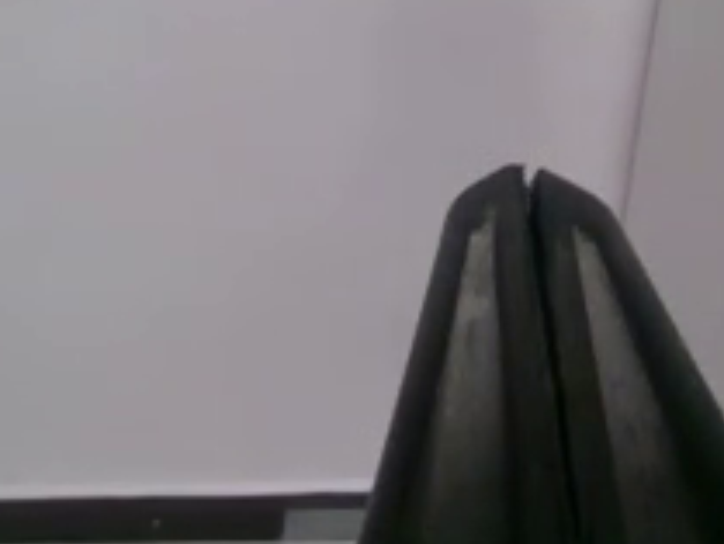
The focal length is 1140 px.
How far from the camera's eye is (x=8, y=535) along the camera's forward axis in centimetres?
109.5

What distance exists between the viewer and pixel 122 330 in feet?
3.019

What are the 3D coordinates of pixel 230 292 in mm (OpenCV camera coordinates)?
(-104, 17, 889)

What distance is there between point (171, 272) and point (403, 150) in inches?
8.29

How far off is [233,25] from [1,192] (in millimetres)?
223

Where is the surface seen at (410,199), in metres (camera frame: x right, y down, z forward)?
(0.033, -0.053, 0.823)

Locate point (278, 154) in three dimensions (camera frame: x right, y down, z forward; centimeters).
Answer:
(-6.0, -8.2, 79.7)

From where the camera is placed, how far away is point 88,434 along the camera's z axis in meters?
1.012

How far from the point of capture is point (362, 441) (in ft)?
3.227

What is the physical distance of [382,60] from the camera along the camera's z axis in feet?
2.446

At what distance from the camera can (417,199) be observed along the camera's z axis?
2.695 ft

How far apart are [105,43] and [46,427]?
404mm

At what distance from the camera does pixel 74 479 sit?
105.4cm

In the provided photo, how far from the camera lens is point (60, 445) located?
3.346 feet

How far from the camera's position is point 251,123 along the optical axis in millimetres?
782
